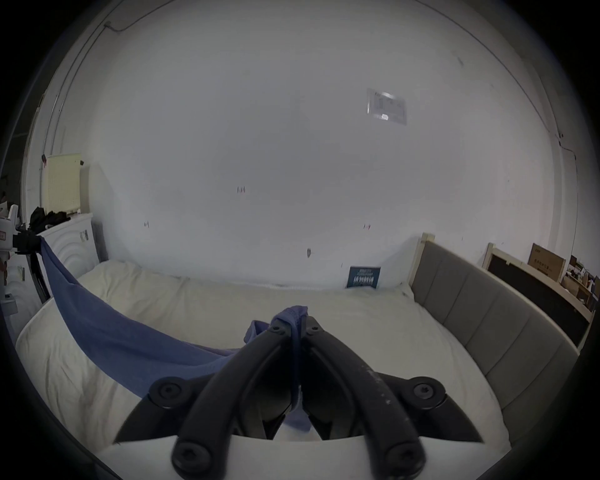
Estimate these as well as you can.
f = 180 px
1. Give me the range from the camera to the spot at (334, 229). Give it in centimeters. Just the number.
83.1
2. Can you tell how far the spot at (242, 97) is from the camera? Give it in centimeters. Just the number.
63.6
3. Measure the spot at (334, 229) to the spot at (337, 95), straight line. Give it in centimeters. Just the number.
66.0
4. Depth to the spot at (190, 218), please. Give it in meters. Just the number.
0.798
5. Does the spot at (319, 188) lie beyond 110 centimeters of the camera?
no
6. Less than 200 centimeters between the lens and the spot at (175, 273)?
yes
